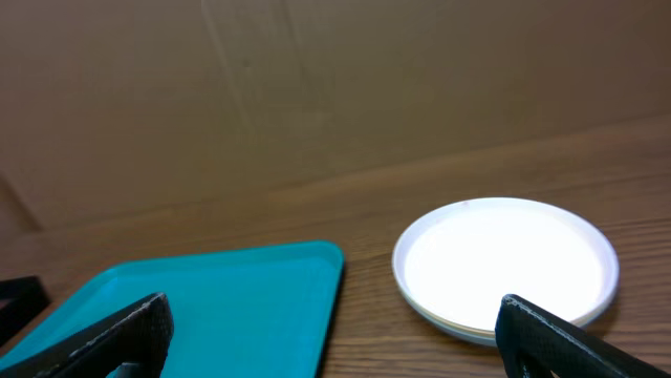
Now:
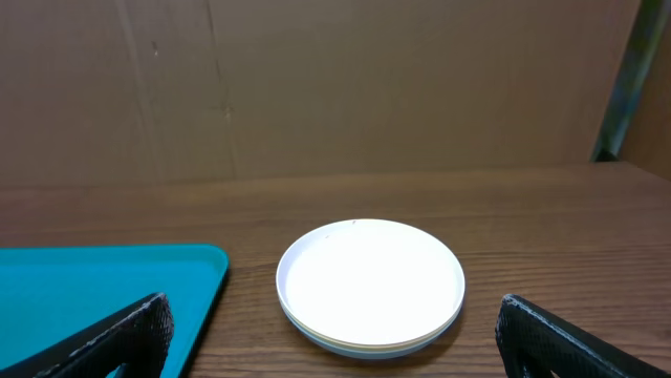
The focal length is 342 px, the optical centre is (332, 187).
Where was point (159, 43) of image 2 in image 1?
[251, 60]
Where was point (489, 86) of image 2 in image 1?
[610, 25]
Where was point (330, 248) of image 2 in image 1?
[444, 233]
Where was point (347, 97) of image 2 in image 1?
[437, 73]
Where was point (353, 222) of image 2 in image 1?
[464, 203]
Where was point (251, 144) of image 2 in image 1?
[344, 139]
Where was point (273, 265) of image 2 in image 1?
[386, 255]
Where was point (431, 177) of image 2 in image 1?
[546, 144]
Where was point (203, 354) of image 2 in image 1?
[335, 344]
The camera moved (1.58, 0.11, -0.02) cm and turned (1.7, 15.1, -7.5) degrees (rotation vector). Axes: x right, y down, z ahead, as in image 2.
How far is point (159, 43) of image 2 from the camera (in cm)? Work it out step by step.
Same point in image 1: (251, 60)
Lens distortion: small
Corrected for the turn = (251, 60) rotated by (-1.7, -15.1, 7.5) degrees = (168, 43)
Shift in x = 168 - 159 = 9 px, too small to triangulate
Depth by eye ~ 54.7 cm
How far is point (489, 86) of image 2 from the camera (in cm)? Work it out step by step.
Same point in image 1: (610, 25)
Lens distortion: small
Corrected for the turn = (610, 25) rotated by (-1.7, -15.1, 7.5) degrees = (496, 87)
Shift in x = 496 - 489 = 7 px, too small to triangulate
Depth by eye ~ 57.2 cm
